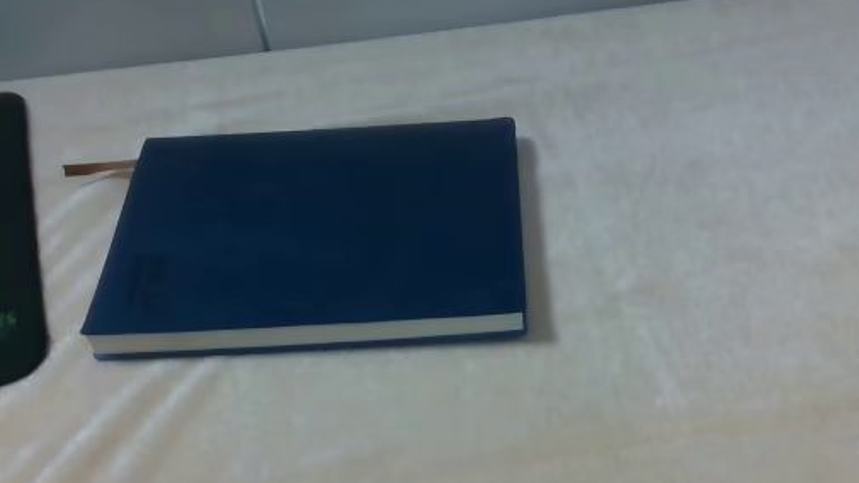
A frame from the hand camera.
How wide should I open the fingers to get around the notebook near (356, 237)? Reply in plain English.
Probably around 20.8 centimetres.

